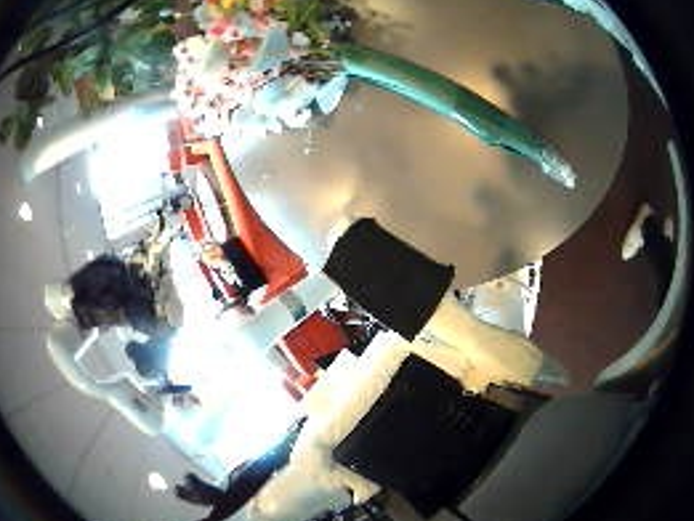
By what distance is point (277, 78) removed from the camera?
0.559 feet

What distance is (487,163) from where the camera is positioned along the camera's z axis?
0.568 feet

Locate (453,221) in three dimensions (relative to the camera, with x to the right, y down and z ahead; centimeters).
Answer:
(13.3, -4.5, 23.3)

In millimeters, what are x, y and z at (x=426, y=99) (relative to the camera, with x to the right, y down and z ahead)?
(81, -149, 148)

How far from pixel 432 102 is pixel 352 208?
20.3 cm

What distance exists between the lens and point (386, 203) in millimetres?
280

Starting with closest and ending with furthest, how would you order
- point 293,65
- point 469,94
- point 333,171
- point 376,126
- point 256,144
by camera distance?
1. point 469,94
2. point 293,65
3. point 376,126
4. point 333,171
5. point 256,144

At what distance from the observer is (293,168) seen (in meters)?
0.36

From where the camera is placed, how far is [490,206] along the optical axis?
0.638ft

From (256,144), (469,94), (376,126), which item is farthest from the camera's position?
(256,144)

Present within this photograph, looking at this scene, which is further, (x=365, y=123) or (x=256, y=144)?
(x=256, y=144)

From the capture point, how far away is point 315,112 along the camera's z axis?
0.870 feet

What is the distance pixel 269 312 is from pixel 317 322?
62.41 inches

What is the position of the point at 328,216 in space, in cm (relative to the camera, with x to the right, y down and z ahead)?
(-3.4, -8.3, 37.2)

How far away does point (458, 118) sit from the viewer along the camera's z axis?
147 mm

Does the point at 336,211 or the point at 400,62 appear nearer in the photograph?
the point at 400,62

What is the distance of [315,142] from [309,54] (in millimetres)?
152

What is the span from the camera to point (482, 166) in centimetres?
17.8

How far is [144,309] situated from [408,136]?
15.73 inches

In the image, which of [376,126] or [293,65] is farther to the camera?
[376,126]

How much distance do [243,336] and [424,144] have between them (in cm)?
47.9

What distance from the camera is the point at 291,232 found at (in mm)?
487

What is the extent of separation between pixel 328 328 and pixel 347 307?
4.996 feet
